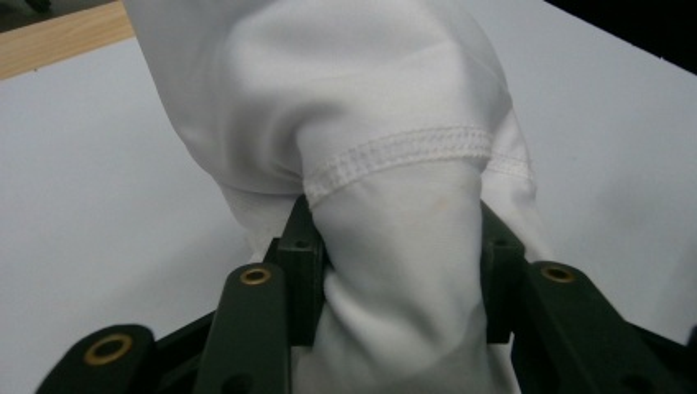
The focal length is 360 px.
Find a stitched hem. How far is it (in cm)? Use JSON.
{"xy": [446, 143], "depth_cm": 6.9}
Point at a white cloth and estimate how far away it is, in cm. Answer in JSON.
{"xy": [337, 99], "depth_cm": 7.0}
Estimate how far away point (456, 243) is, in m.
0.070
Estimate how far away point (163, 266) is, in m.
0.167
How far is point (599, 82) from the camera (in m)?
0.279
